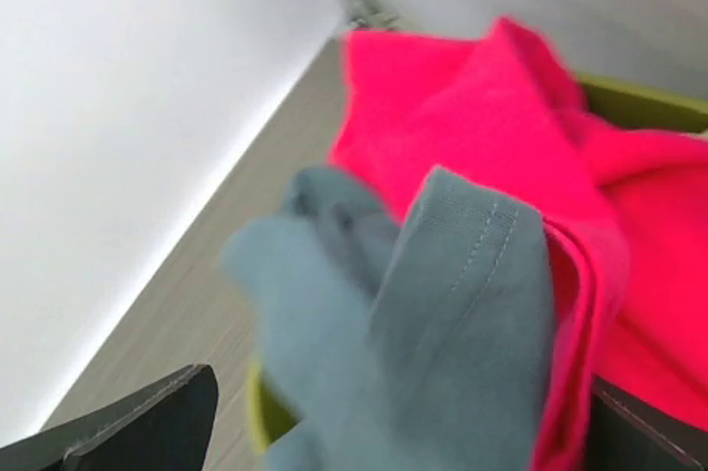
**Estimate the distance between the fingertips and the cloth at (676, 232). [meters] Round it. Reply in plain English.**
Straight-line range from the fingertips to the cloth at (676, 232): 0.13 metres.

